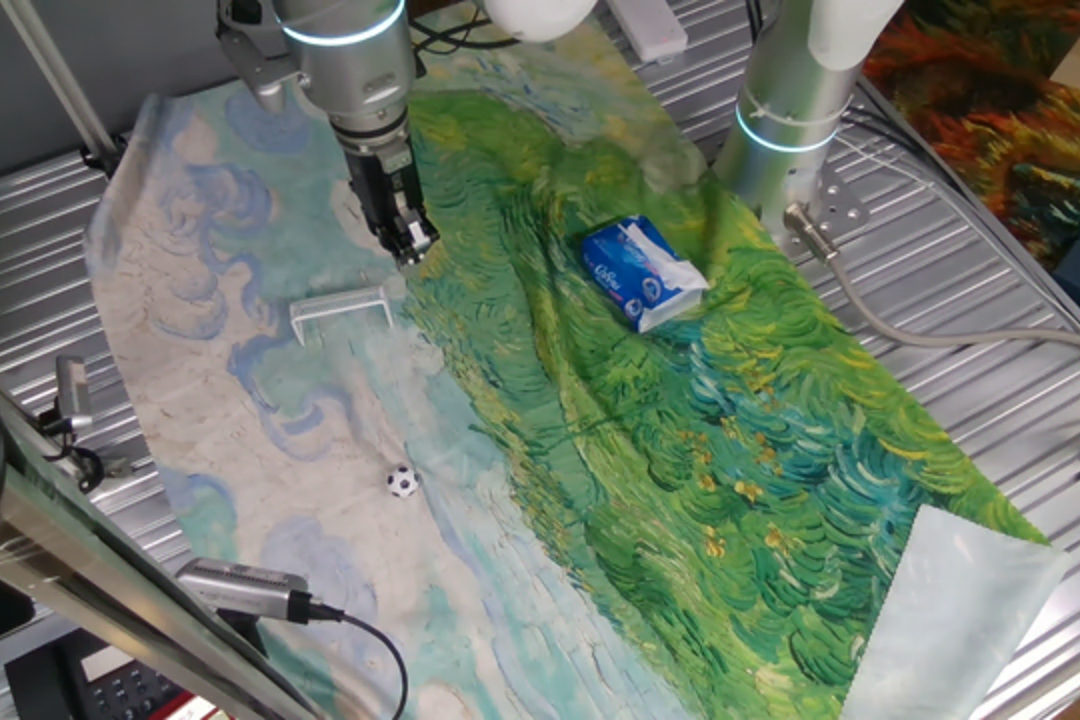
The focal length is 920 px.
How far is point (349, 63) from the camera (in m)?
0.716
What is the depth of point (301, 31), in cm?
69.6
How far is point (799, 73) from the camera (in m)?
0.986
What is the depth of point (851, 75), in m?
0.999
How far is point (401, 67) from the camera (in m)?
0.748
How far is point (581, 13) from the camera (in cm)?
66.3
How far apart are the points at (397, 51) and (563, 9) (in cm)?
15.7
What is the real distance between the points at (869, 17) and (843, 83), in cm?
9.5
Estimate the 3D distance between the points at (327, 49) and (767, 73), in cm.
51.6
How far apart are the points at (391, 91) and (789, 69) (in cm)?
46.2
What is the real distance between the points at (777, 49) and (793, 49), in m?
0.024
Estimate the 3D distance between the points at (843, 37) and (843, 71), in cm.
6.1
